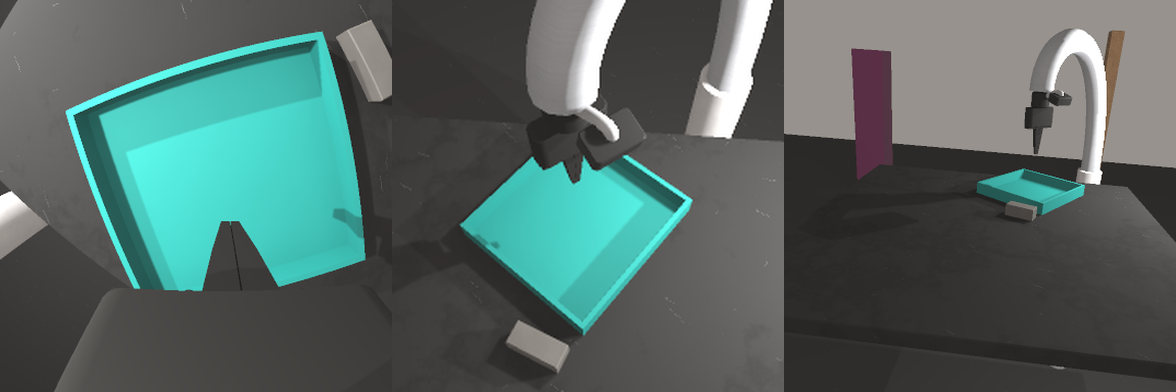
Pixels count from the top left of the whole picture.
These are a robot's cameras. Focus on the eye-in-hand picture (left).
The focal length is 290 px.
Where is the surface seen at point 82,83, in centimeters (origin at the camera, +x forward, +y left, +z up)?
(27.5, 12.3, 12.0)

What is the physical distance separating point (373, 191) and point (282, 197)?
0.111m

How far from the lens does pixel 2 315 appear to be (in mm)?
1616

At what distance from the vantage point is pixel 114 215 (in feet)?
0.951

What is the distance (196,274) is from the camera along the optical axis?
320 millimetres

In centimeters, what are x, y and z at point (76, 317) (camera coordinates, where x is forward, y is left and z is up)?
(152.0, 73.4, -73.1)

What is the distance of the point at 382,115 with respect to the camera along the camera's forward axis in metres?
0.254

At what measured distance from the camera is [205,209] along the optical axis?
0.977ft

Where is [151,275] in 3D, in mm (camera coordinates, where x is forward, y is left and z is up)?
(326, 53, -93)

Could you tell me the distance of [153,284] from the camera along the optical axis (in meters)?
0.329

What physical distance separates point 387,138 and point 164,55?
255mm

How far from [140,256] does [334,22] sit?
33.5 cm

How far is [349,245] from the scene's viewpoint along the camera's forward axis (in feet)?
0.956

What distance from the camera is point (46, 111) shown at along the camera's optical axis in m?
0.286

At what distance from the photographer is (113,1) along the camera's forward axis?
248 millimetres

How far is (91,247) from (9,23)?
0.303 m
